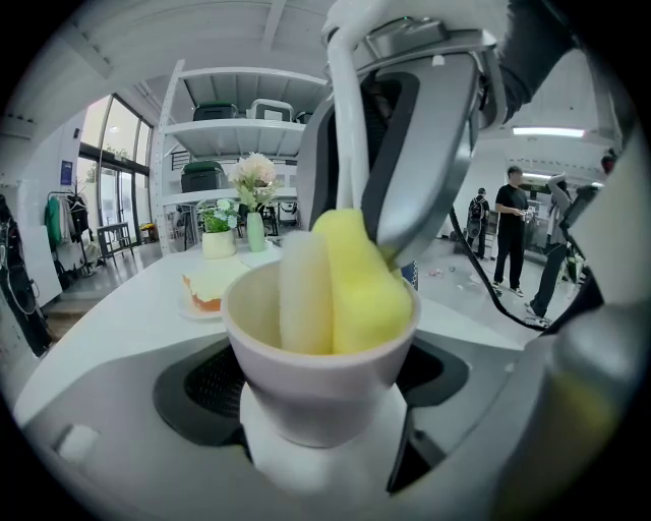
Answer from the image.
i need the depth for pixel (240, 190)
A: 36.6 centimetres
B: 67.6 centimetres

A: 36.6 centimetres

Guess how far pixel (280, 156) is from the lens.
A: 82.6 centimetres
B: 129.0 centimetres

B: 129.0 centimetres

Which is farther away in this picture, pixel (198, 182) or pixel (434, 279)?
A: pixel (198, 182)
B: pixel (434, 279)

B: pixel (434, 279)

Estimate how far from the lens pixel (245, 172) is.
A: 32.7 centimetres
B: 52.6 centimetres
C: 84.6 centimetres

A: 32.7 centimetres

